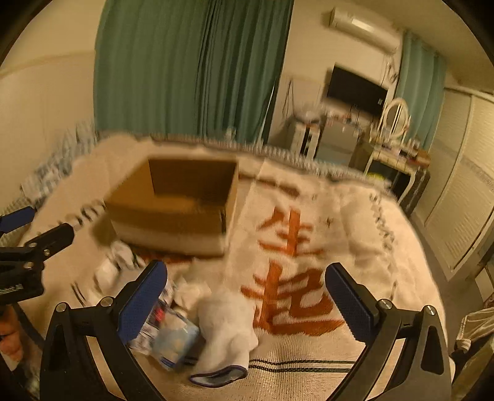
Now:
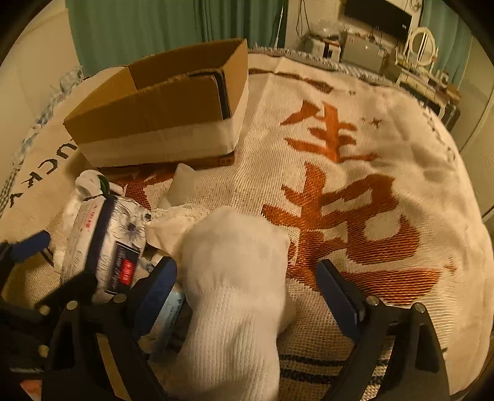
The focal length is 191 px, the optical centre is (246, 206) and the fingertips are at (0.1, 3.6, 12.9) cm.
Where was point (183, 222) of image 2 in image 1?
[198, 292]
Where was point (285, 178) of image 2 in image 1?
[256, 269]
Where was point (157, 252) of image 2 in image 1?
[179, 307]
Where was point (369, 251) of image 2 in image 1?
[301, 312]
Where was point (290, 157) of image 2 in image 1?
[260, 254]
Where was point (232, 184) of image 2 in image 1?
[224, 271]
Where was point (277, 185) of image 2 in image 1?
[250, 274]
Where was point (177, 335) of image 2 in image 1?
[193, 356]
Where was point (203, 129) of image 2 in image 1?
[208, 238]
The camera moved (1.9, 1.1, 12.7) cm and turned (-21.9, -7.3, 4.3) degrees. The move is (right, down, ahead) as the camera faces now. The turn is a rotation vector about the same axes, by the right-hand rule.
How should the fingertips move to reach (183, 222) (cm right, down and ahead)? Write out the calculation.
Match in image 1: (198, 292)
Lens distortion: too large to triangulate
Estimated depth ≈ 13.5 cm
Right of the camera ≈ -4.7 cm
Down from the camera ≈ 1.2 cm
Offset = (right, down, depth) - fingertips = (-4.7, 1.2, 13.5) - (0.1, 3.6, 12.9) = (-4.8, -2.4, 0.6) cm
Would closing now pinch that exact spot? no
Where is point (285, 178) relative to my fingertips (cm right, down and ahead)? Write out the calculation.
Match in image 1: (256, 269)
Lens distortion: too large to triangulate
Estimated depth ≈ 19.0 cm
Right of the camera = (x - centre x) * depth / focal length = (285 - 246) * 19.0 / 191 = 3.9 cm
Down from the camera = (y - centre y) * depth / focal length = (178 - 206) * 19.0 / 191 = -2.8 cm
Offset = (right, down, depth) - fingertips = (3.9, -2.8, 19.0) - (0.1, 3.6, 12.9) = (3.8, -6.4, 6.1) cm
Would closing now pinch that exact spot? no
